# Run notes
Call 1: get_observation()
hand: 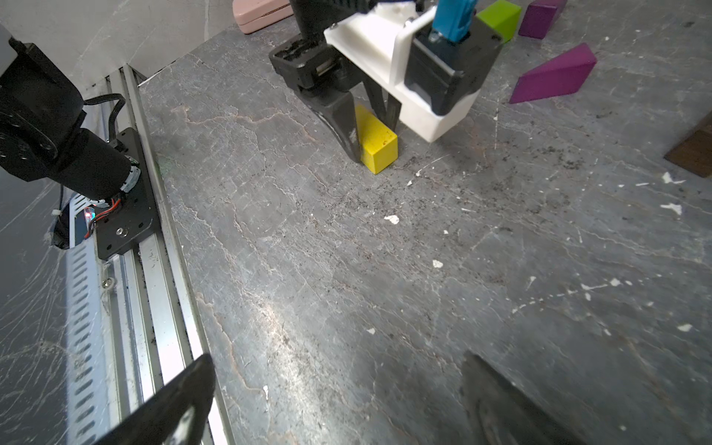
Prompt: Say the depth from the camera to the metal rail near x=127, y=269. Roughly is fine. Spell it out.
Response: Twenty-seven centimetres.

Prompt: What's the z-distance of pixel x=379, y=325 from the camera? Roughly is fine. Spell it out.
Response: Nineteen centimetres.

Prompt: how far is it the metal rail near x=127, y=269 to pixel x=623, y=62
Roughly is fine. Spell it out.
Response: Fifty-four centimetres.

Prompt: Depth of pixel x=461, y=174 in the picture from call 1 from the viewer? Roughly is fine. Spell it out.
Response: Twenty-three centimetres.

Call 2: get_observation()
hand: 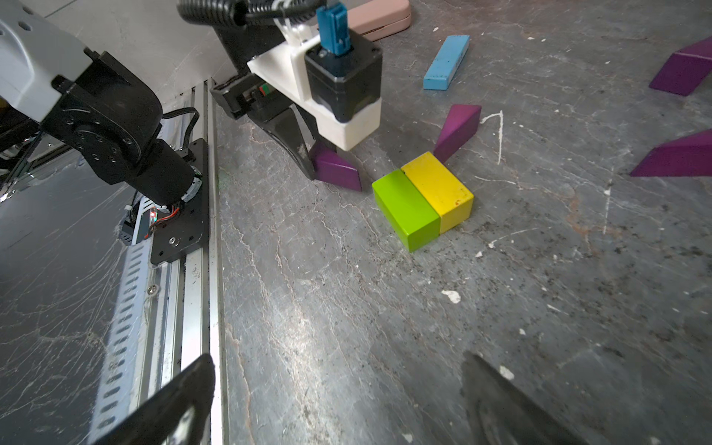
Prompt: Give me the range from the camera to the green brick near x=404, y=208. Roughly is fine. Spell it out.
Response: Twenty centimetres.

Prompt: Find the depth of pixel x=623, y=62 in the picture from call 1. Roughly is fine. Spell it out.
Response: Twenty-four centimetres.

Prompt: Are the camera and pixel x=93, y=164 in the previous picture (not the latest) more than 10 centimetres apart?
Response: Yes.

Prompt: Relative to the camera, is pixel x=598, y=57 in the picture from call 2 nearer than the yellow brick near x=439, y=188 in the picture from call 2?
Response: No.

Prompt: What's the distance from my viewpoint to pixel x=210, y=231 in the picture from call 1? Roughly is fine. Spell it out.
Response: Twenty-six centimetres.

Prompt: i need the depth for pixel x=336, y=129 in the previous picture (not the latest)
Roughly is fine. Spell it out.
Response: Twenty-one centimetres.

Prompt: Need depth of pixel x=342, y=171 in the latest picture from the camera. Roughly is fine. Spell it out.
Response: Twenty-three centimetres.

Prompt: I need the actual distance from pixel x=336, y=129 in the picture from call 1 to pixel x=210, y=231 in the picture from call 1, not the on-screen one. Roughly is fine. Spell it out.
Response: Seventeen centimetres.

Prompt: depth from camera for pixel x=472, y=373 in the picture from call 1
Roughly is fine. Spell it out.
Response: Nine centimetres.

